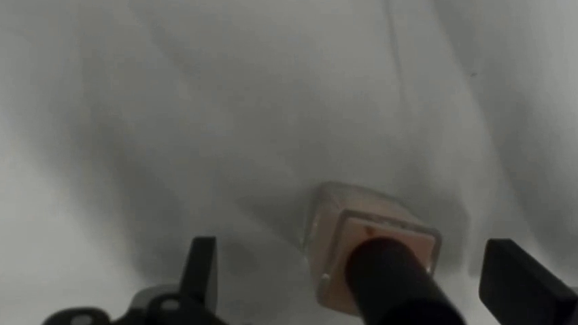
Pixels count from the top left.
**From the camera, how far is the spot at pixel x=308, y=275 (centimetres)? Use a full sentence.**
By my estimate, the spot at pixel x=308, y=275 is 17.2 cm from the camera.

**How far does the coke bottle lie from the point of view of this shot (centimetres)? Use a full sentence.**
I don't see any coke bottle in this image.

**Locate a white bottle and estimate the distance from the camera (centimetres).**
I can't find the white bottle in this picture.

